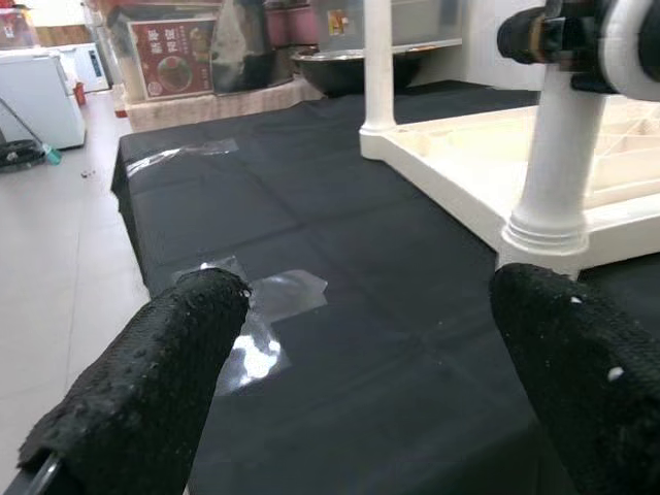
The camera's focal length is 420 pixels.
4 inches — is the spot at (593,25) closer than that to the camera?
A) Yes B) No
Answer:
B)
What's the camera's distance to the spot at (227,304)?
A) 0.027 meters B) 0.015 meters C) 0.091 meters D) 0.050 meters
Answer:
C)
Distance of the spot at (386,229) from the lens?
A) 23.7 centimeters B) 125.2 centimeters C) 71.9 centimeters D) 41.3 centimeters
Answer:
D)
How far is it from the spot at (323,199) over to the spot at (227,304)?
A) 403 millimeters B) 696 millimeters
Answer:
A)
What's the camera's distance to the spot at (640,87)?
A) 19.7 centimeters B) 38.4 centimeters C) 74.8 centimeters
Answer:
A)
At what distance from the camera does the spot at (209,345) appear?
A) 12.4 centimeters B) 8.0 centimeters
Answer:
B)
